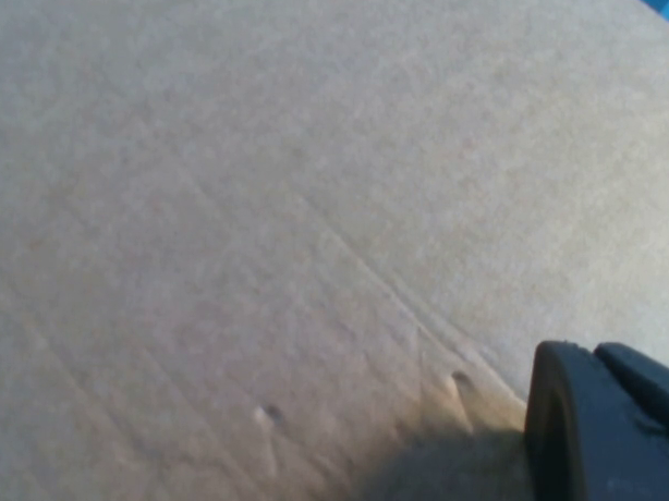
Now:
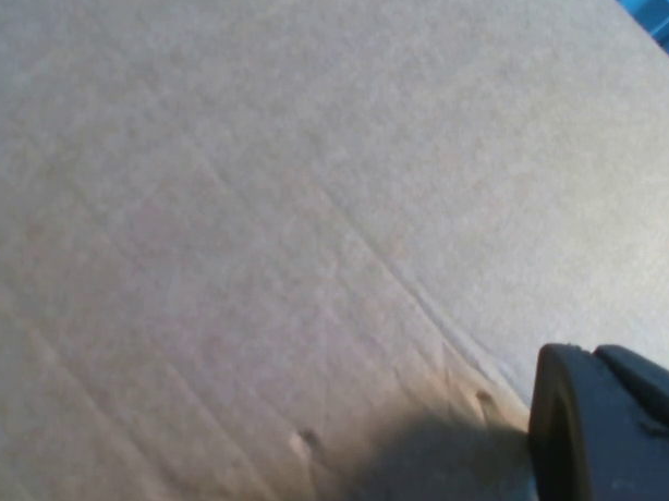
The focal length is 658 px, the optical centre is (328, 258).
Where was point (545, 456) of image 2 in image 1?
on the gripper
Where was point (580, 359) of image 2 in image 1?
on the gripper
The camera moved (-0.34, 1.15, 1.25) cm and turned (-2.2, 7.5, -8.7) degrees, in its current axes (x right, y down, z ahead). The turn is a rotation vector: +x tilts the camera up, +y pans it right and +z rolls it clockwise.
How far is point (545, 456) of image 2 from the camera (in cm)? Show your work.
In image 1: it moves with the camera, so can't triangulate
Depth ≈ 11.0 cm
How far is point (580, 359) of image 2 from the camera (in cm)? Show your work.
In image 1: it moves with the camera, so can't triangulate
Depth ≈ 11.2 cm
